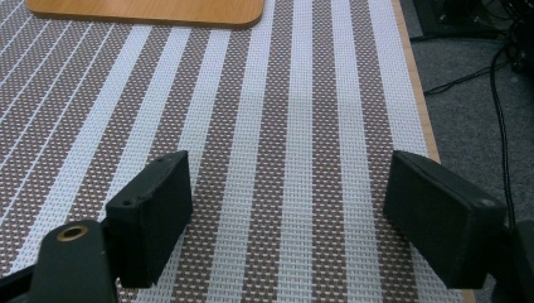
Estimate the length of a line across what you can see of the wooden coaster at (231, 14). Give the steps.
True size ≈ 13.2 cm
Edge pixels: (34, 13), (261, 13)
Size in the image = 261 − 34 = 227 px
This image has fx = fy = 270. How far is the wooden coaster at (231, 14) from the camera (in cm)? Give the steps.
Depth = focal length × true size ÷ size in the image = 270 × 13.2 ÷ 227 = 15.7 cm
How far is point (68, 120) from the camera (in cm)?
12.3
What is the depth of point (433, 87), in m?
1.015
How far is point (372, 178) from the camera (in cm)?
10.9
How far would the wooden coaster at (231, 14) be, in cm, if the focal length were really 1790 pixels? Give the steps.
Depth = focal length × true size ÷ size in the image = 1790 × 13.2 ÷ 227 = 104.1 cm
